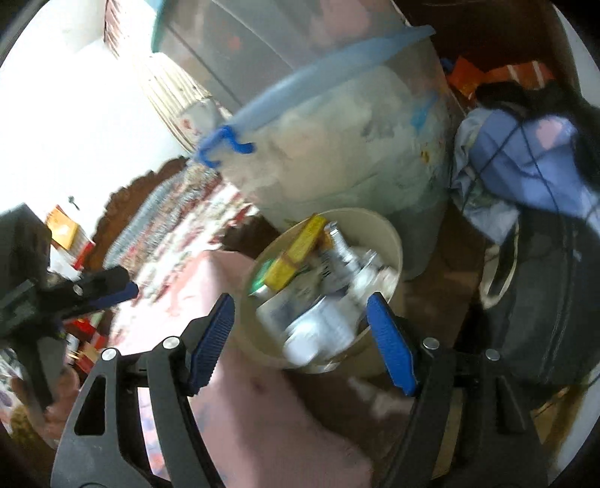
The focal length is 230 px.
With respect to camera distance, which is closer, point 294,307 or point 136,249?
point 294,307

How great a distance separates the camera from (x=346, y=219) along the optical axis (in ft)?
0.989

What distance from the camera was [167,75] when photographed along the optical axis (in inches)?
49.94

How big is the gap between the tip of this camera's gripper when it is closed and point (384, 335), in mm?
51

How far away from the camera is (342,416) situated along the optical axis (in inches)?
11.08

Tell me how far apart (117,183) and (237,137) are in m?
2.433

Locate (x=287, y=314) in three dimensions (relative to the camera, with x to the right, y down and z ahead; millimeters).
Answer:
(-12, 72, 221)

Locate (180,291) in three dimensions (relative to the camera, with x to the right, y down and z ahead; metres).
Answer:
(-0.247, 0.104, 0.429)

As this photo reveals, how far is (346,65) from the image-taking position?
166 millimetres

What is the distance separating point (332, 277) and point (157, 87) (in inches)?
93.12

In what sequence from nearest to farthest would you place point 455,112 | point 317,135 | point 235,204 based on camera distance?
point 317,135, point 455,112, point 235,204

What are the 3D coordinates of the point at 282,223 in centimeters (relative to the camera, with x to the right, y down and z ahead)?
(-3.8, -4.0, 52.3)

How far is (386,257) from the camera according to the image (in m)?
0.247

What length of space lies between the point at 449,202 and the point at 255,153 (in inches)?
16.68

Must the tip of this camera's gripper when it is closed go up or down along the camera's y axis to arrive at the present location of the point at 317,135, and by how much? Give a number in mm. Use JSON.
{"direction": "up", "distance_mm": 155}

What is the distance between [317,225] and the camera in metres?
0.309

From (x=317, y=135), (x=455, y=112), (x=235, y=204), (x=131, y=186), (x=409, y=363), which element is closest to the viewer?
(x=409, y=363)

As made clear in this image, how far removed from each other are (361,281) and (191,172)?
62.48 inches

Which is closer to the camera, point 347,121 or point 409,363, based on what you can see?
point 409,363

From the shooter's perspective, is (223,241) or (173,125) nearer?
(223,241)

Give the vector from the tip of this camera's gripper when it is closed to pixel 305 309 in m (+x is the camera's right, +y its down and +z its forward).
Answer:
(0.005, 0.031, 0.095)

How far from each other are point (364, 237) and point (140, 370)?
0.882 feet

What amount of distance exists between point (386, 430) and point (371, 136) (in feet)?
1.315

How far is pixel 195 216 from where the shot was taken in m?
1.206

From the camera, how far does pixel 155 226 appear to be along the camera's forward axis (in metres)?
1.440

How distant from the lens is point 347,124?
217 millimetres

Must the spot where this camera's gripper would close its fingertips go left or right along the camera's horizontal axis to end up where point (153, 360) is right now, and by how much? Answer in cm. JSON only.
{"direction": "left", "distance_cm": 5.3}
